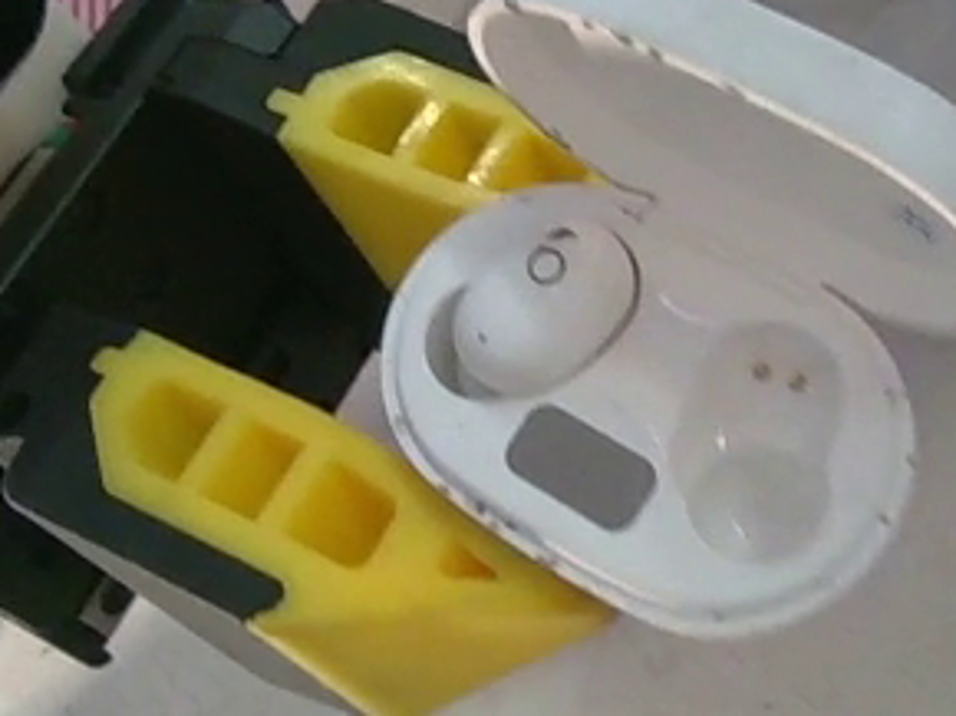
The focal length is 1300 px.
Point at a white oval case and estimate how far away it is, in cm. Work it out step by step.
Pixel: (713, 480)
Edge pixels: (530, 553), (815, 35)
Apparent size = sqrt((815 - 530)^2 + (553 - 35)^2) = 591 px
True size: about 5.8 cm
Depth = focal length * true size / apparent size = 1300 * 5.8 / 591 = 12.8 cm
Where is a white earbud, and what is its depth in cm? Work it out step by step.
Pixel: (538, 315)
Edge pixels: (463, 369), (627, 254)
Apparent size = sqrt((627 - 463)^2 + (369 - 254)^2) = 200 px
True size: about 2.2 cm
Depth = focal length * true size / apparent size = 1300 * 2.2 / 200 = 14.3 cm
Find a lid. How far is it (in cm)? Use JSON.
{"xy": [713, 107], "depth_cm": 11.4}
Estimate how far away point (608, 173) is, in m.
0.14
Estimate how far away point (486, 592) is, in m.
0.14
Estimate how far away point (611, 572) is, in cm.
13.1
